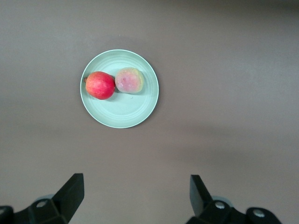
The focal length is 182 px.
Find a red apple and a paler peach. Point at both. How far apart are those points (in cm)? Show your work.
Red apple: pixel (100, 85), depth ≈ 47.7 cm
Paler peach: pixel (129, 80), depth ≈ 47.8 cm
Gap in the image plane ≈ 7.9 cm
Depth gap = 47.8 − 47.7 = 0.1 cm
Straight-line distance = √(gap in the image plane² + depth gap²) = √(7.9² + 0.1²) = 7.9 cm
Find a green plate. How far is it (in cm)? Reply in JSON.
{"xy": [121, 112], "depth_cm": 55.2}
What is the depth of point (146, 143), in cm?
57.5
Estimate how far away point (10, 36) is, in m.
0.52
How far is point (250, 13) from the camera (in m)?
0.51
